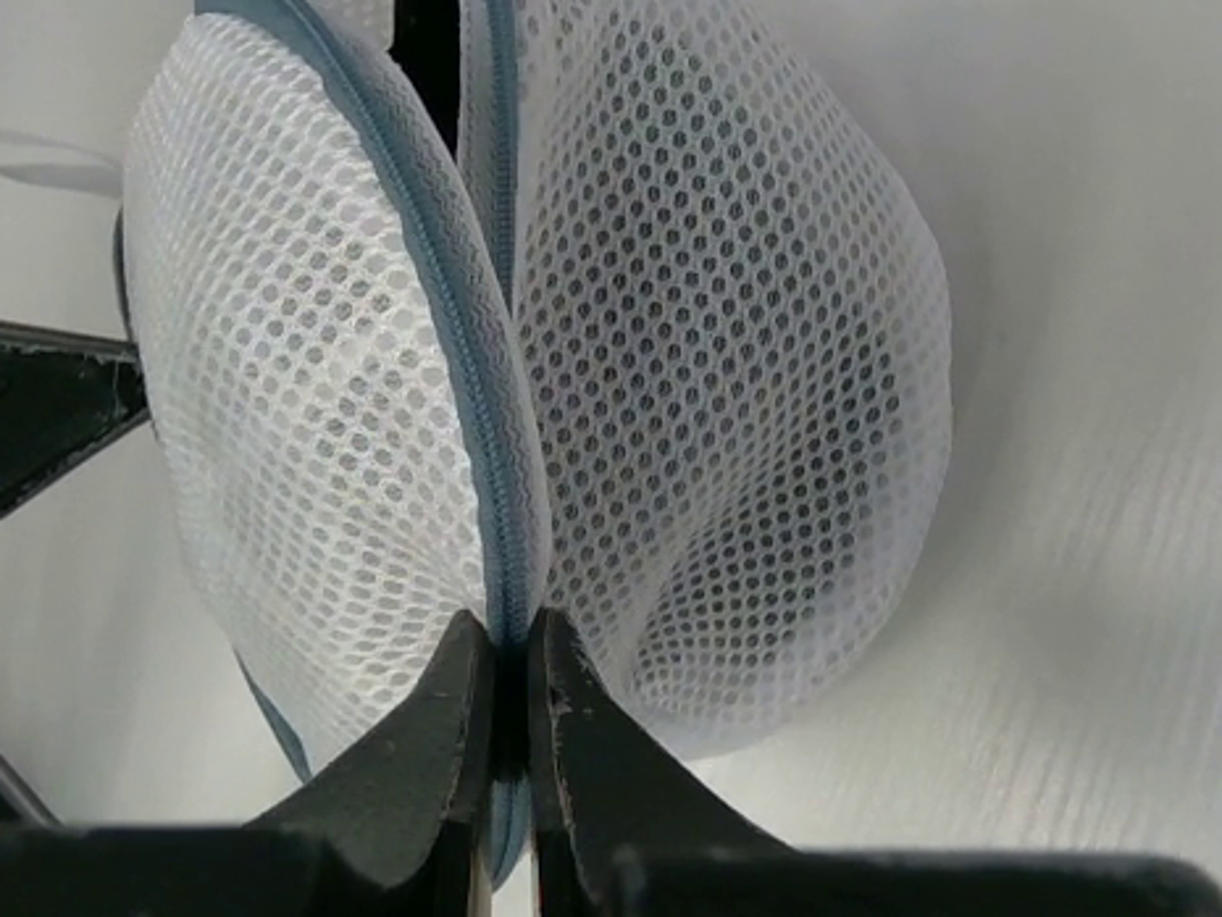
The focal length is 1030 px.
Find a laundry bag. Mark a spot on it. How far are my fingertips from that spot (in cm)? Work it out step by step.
Where the fingertips would meet: at (518, 632), depth ~ 14.9 cm
Laundry bag: at (540, 300), depth ~ 14.2 cm
Forward = object depth - fingertip depth = 14.2 - 14.9 = -0.7 cm
Right of the fingertips ~ 0.3 cm
Down from the fingertips ~ -4.7 cm
Total distance = sqrt(forward**2 + right**2 + down**2) = sqrt((-0.7)**2 + 0.3**2 + (-4.7)**2) = 4.8 cm
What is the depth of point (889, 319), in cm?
17.4
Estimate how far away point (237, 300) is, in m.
0.147
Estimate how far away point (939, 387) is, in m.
0.187
